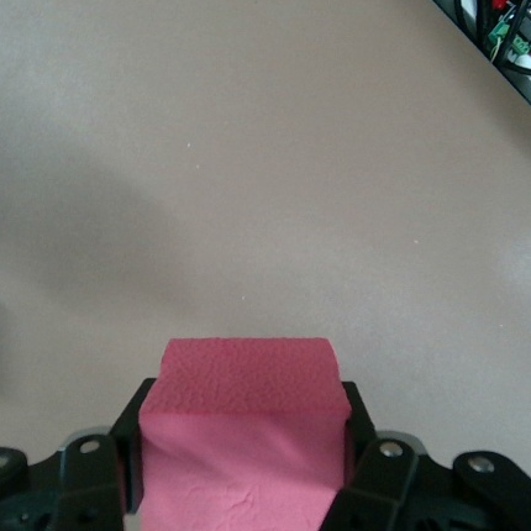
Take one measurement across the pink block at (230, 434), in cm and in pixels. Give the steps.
Physical span ≈ 5.3 cm
Opposite edges: (142, 434), (343, 434)
Apparent span = 343 − 142 = 201 px
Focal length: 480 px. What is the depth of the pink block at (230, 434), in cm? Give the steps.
Depth = focal length × physical span ÷ apparent span = 480 × 5.3 ÷ 201 = 12.7 cm
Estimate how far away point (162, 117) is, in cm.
30.8
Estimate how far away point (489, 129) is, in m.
0.354
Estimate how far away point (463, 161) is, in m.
0.352
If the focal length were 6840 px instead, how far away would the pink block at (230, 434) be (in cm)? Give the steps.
Depth = focal length × physical span ÷ apparent span = 6840 × 5.3 ÷ 201 = 180.4 cm
